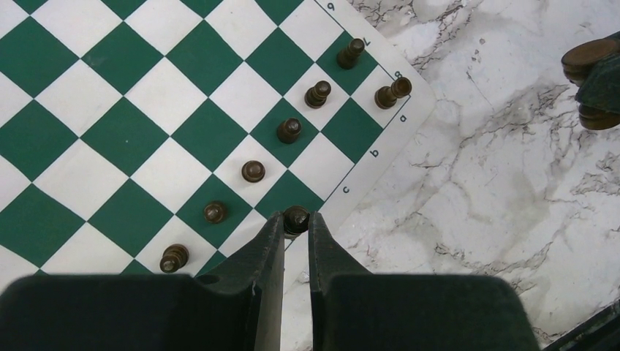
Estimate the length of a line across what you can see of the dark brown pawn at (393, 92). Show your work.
Real span ≈ 3.1 cm
Edge pixels: (375, 102), (411, 83)
Span in the image = √((411 - 375)² + (102 - 83)²) = 41 px
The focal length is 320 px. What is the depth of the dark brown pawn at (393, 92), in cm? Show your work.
Distance = focal length · real span / span in the image = 320 · 3.1 / 41 = 24.2 cm
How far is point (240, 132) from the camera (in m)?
0.223
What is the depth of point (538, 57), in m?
0.291
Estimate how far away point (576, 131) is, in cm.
29.8
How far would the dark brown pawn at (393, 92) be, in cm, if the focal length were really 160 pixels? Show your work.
Distance = focal length · real span / span in the image = 160 · 3.1 / 41 = 12.1 cm
